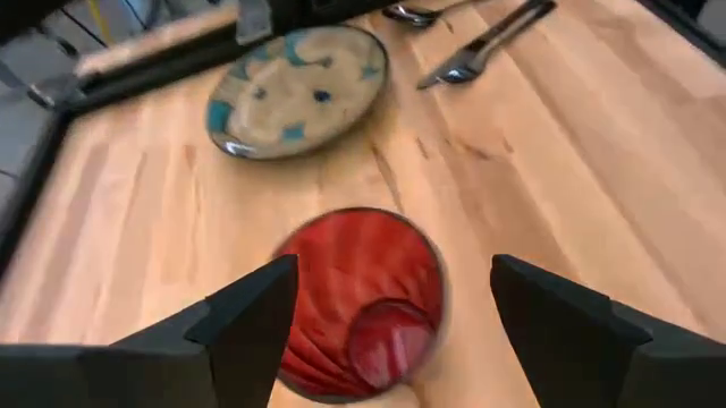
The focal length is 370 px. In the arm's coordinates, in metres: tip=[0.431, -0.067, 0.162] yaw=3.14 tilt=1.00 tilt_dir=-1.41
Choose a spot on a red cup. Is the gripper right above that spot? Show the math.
Red cup: pixel (369, 307)
Spot straight below the gripper: (421, 325)
Error right in the picture ~ -0.022 m
Error up in the picture ~ 0.010 m
Picture right, in the arm's axes = (cos(yaw), sin(yaw)) = (cos(3.14), sin(3.14)) = (-1.000, 0.002)
Picture up, in the arm's axes = (-sin(yaw), cos(yaw)) = (-0.002, -1.000)
Move = error right * picture right + error up * picture up = -0.022 * (-1.000, 0.002) + 0.010 * (-0.002, -1.000) = (0.022, -0.010) m
Goal = tip + move = (0.431, -0.067) + (0.022, -0.010) = (0.453, -0.077) m
Length of the move = sqrt(0.022**2 + (-0.010)**2) = 0.024 m
Lined up (within 0.02 m)? 0.024 >= 0.02, so no
